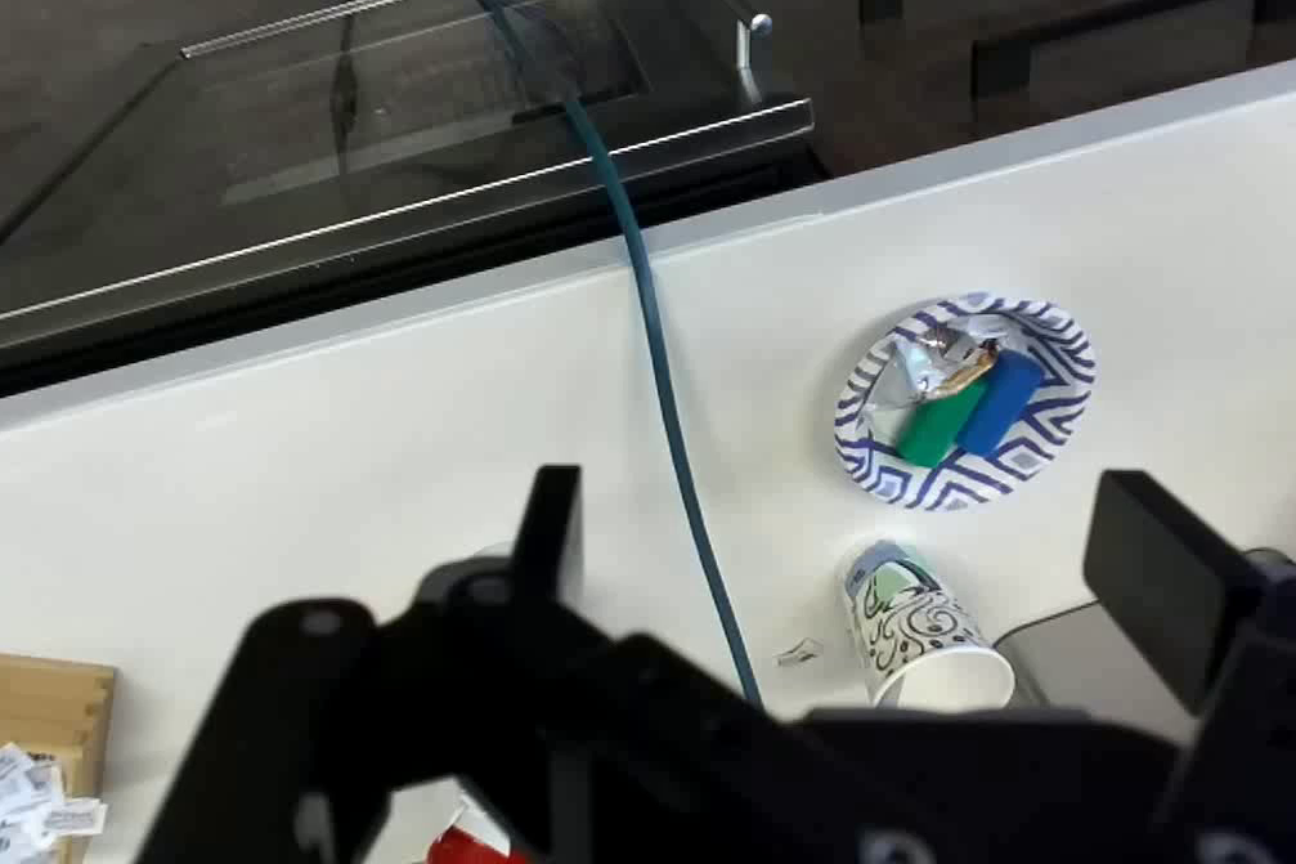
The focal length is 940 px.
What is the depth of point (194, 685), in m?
0.616
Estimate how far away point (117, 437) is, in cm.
50.3
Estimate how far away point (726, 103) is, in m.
0.557
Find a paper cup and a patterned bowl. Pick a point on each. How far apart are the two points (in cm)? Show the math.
Paper cup: at (937, 672), depth: about 58.0 cm
Patterned bowl: at (972, 479), depth: about 57.7 cm
Gap in the image plane: about 12.1 cm
Depth gap = 58.0 - 57.7 = 0.3 cm
Total distance = sqrt(gap in the image plane^2 + depth gap^2) = sqrt(12.1^2 + 0.3^2) = 12.1 cm
